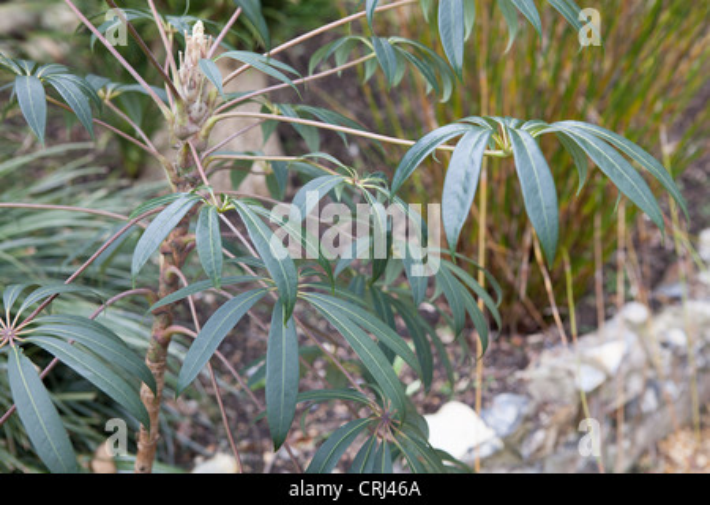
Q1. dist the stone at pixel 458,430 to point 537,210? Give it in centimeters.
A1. 85.9 cm.

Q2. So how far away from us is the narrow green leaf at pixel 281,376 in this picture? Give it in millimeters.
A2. 757 mm.

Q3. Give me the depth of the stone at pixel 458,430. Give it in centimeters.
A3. 149.5 cm.

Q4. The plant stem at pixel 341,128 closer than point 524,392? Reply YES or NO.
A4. YES.

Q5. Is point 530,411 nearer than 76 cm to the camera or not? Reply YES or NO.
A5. NO.

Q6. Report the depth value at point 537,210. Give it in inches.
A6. 27.3 in.

